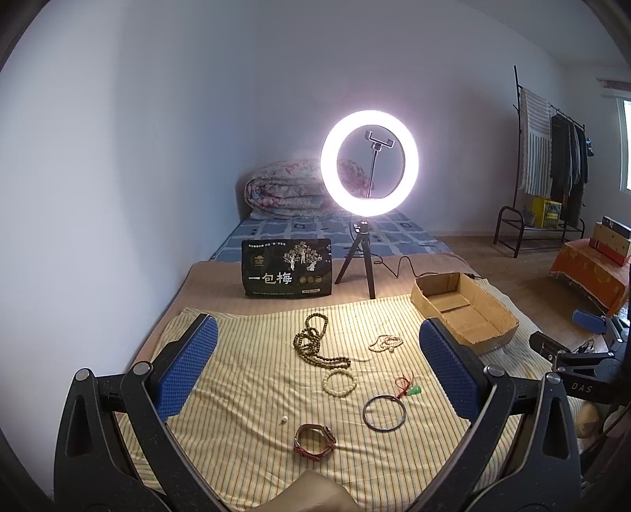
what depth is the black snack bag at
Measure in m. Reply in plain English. Somewhere near 0.620 meters.
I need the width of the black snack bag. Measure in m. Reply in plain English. Best guess: 0.152 meters.
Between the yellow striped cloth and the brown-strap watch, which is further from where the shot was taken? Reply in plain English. I'd go with the yellow striped cloth.
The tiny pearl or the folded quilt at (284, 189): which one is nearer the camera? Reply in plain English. That would be the tiny pearl.
